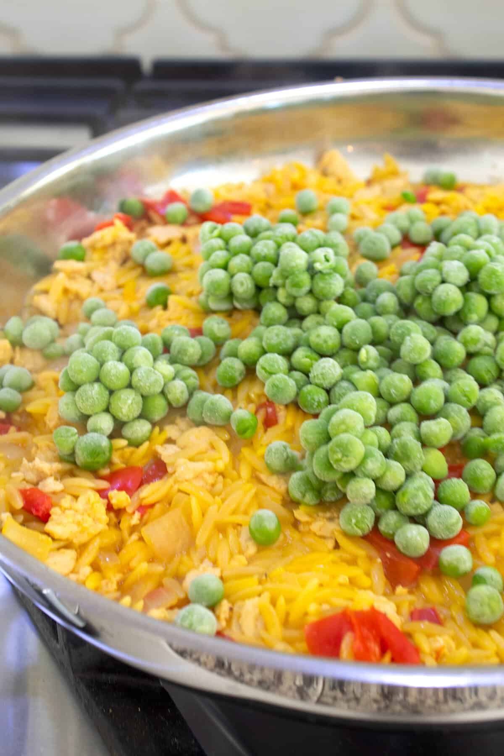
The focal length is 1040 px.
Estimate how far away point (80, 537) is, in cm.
24.6
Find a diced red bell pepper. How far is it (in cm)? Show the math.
Location: (363, 637)
Endpoints: (304, 628), (415, 646)
Apparent size = sqrt((415 - 304)^2 + (646 - 628)^2) = 112 px
Real size ≈ 2.4 cm
Distance from the camera = focal length * real size / apparent size = 1040 * 2.4 / 112 = 22.3 cm
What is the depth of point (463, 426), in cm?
25.2
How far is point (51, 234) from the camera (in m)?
0.32
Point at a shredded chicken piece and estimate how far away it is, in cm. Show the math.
Location: (78, 518)
Endpoints: (47, 531), (105, 505)
Apparent size = sqrt((105 - 47)^2 + (531 - 505)^2) = 64 px
Real size ≈ 1.5 cm
Distance from the camera = focal length * real size / apparent size = 1040 * 1.5 / 64 = 24.4 cm
